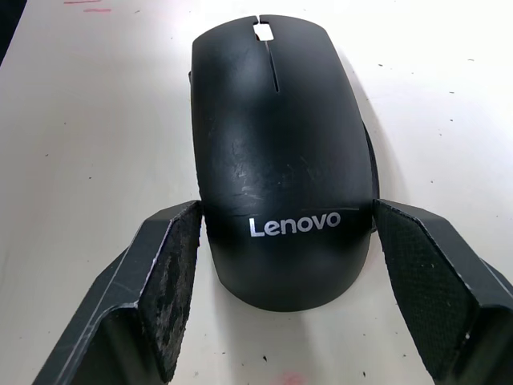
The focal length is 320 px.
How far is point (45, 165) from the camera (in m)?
0.12
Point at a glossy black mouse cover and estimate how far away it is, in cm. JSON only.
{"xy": [282, 150], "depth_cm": 10.0}
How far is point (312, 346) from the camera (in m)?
0.09
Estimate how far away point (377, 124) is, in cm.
13.6
